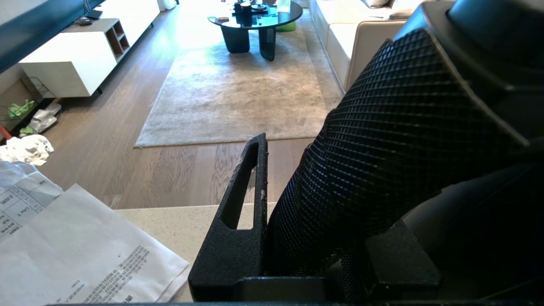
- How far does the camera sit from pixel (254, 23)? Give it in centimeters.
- 248.2 cm.
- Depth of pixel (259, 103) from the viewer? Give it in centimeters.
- 227.2 cm.
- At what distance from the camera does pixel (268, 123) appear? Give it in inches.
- 81.4 in.
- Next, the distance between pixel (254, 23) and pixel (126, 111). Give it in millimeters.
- 1362 mm.
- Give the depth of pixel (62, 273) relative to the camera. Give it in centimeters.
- 43.3 cm.
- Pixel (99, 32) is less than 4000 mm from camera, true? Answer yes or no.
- Yes.
